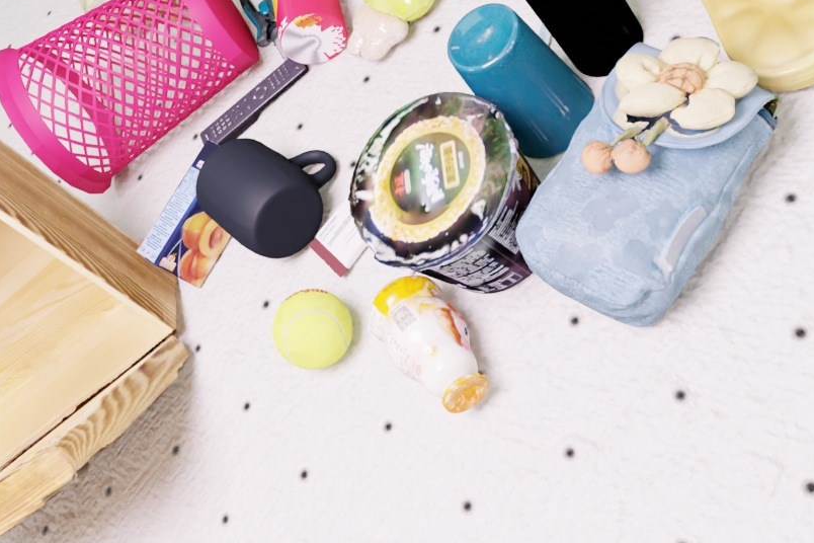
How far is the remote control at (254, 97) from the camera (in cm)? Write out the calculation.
Edges: (206, 144), (301, 64)
True size across the view ≈ 12.9 cm
Apparent size = √((301 − 206)² + (144 − 64)²) = 124 px
Focal length ≈ 930 px
Distance = focal length × true size ÷ apparent size = 930 × 12.9 ÷ 124 = 96.8 cm
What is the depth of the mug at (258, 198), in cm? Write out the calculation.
Edges: (198, 174), (335, 174)
True size across the view ≈ 12.4 cm
Apparent size = 335 − 198 = 137 px
Distance = focal length × true size ÷ apparent size = 930 × 12.4 ÷ 137 = 84.2 cm
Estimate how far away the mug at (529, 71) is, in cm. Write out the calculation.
Edges: (457, 23), (571, 138)
True size across the view ≈ 12.4 cm
Apparent size = √((571 − 457)² + (138 − 23)²) = 162 px
Distance = focal length × true size ÷ apparent size = 930 × 12.4 ÷ 162 = 71.2 cm
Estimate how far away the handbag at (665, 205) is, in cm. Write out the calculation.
Edges: (756, 88), (630, 324)
True size across the view ≈ 17.8 cm
Apparent size = √((756 − 630)² + (324 − 88)²) = 268 px
Distance = focal length × true size ÷ apparent size = 930 × 17.8 ÷ 268 = 61.8 cm
